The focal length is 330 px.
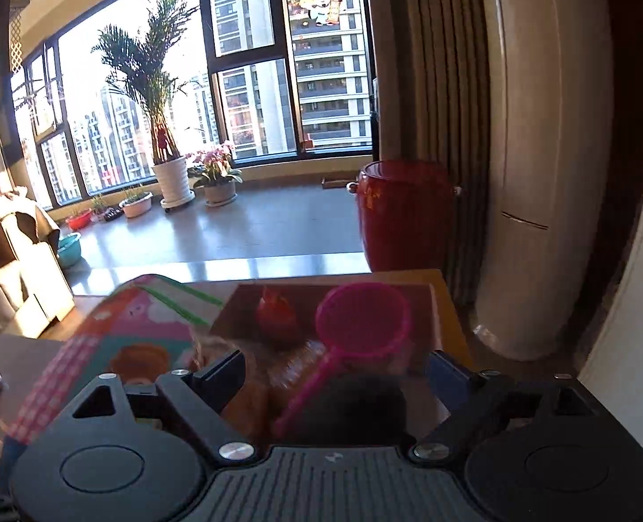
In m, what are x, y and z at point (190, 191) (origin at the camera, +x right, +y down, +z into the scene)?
(-1.143, -0.614, 2.690)

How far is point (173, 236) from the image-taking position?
84.72 inches

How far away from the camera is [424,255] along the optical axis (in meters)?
0.85

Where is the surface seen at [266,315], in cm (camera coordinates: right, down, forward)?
(-5.0, 4.9, 29.2)

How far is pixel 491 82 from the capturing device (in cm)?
68.5

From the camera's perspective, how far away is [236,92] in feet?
8.36

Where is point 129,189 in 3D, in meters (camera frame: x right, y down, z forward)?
(-1.977, -0.750, 2.940)

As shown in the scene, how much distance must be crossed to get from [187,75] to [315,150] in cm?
138.5

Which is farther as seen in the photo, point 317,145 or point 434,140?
point 317,145

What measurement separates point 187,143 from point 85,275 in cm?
146.7

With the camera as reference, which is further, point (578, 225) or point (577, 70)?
point (578, 225)

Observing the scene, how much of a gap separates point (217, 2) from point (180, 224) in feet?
6.41

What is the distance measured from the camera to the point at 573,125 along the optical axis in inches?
20.27

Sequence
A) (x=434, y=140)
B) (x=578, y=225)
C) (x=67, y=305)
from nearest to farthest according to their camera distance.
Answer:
(x=578, y=225) < (x=434, y=140) < (x=67, y=305)

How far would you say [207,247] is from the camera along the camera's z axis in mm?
1936

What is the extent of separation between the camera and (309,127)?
2686mm

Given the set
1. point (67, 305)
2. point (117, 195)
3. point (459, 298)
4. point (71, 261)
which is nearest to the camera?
point (459, 298)

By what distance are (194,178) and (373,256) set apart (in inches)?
92.43

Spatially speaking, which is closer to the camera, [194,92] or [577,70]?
[577,70]

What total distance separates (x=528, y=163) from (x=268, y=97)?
2.45 meters

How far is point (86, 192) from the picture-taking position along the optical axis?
3097 mm

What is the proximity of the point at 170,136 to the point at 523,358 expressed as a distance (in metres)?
2.83

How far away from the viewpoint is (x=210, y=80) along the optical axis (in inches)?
96.85
